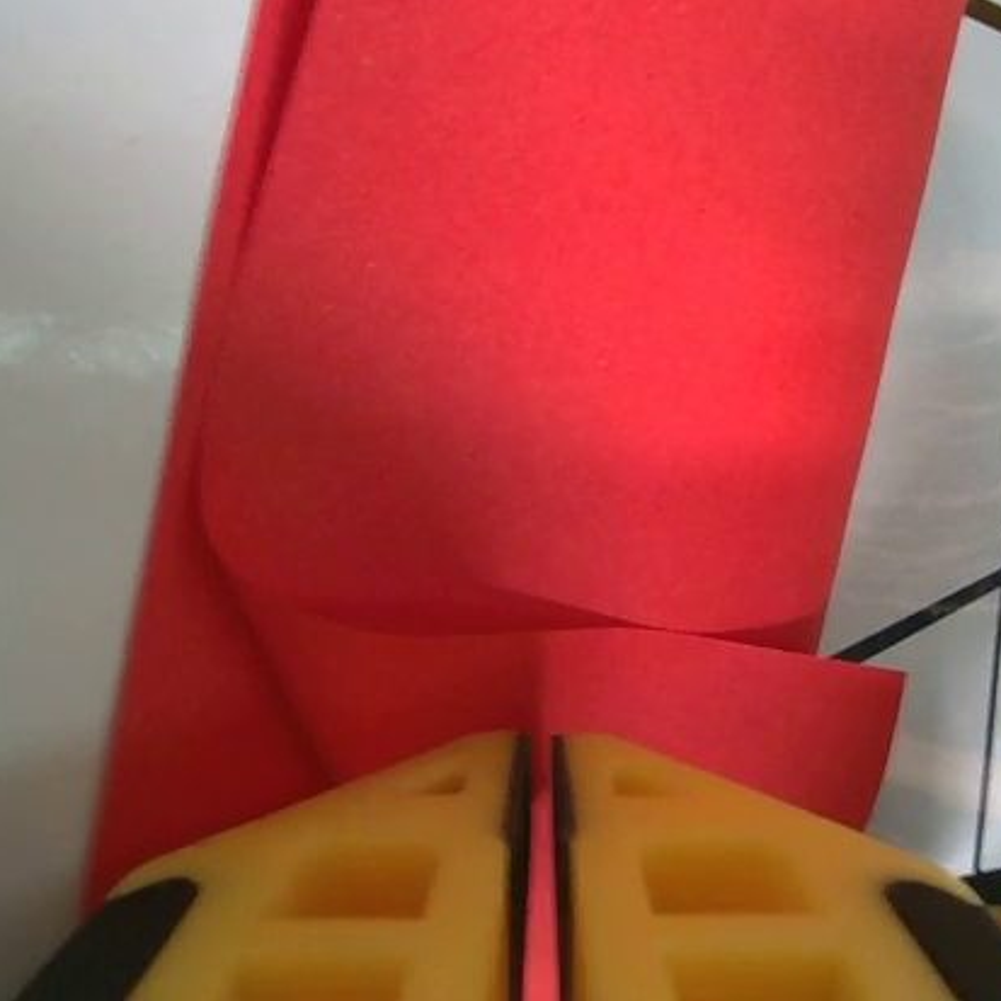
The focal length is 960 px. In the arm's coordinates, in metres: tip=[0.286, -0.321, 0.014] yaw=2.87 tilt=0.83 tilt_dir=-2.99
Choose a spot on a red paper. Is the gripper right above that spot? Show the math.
Red paper: at (582, 144)
Going straight down, the gripper lands at: (503, 758)
Offset right in the picture ≈ 0.009 m
Offset up in the picture ≈ 0.061 m
Picture right, in the arm's axes = (cos(yaw), sin(yaw)) = (cos(2.87), sin(2.87)) = (-0.963, 0.268)
Picture up, in the arm's axes = (-sin(yaw), cos(yaw)) = (-0.268, -0.963)
Move = offset right × picture right + offset up × picture up = 0.009 × (-0.963, 0.268) + 0.061 × (-0.268, -0.963) = (-0.025, -0.056) m
Target = tip + move = (0.286, -0.321) + (-0.025, -0.056) = (0.261, -0.377) m
Distance to move = √((-0.025)² + (-0.056)²) = 0.061 m
Lined up (within 0.02 m)? 0.061 ≥ 0.02, so no
